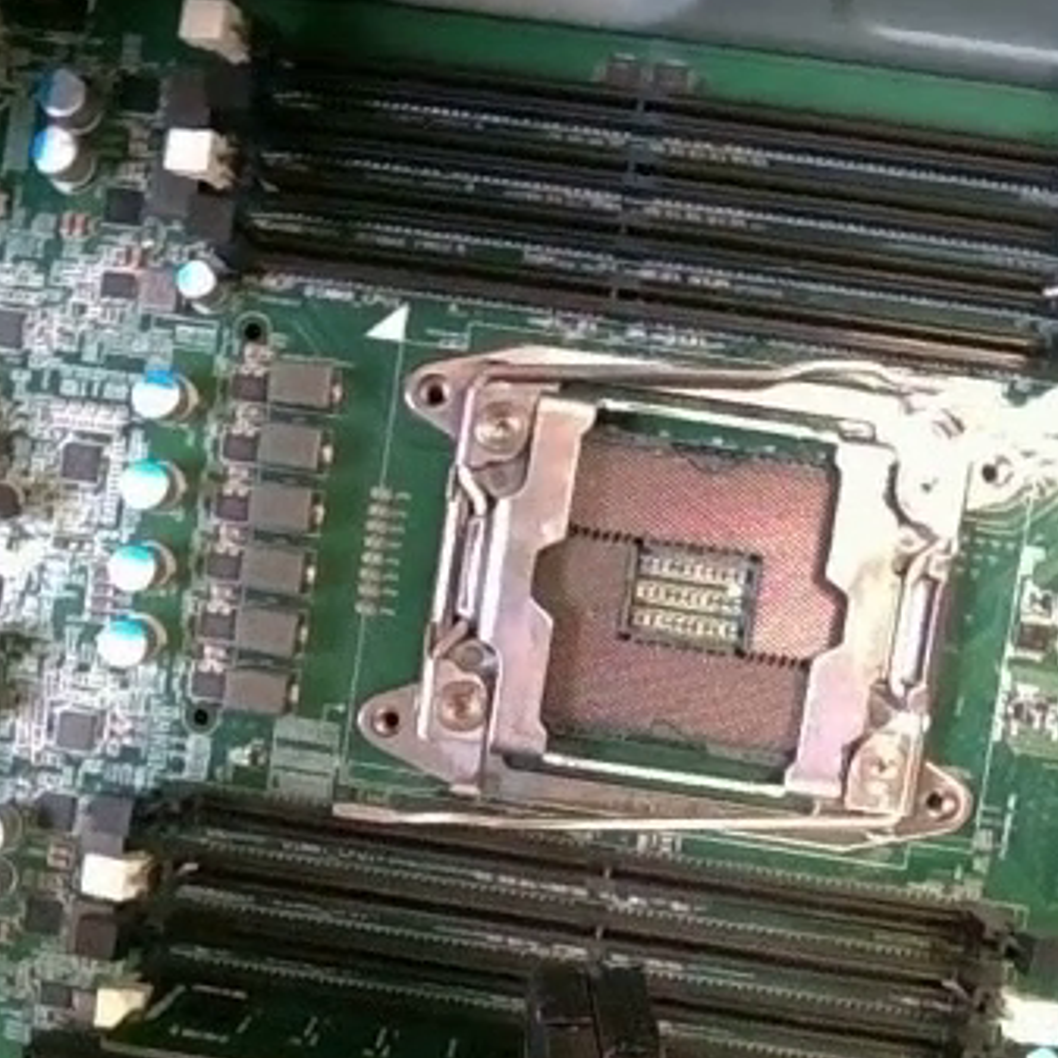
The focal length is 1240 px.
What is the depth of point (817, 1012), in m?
0.206
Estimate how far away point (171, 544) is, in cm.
21.2
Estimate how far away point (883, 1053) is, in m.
0.206
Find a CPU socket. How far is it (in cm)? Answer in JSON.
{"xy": [698, 563], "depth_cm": 20.5}
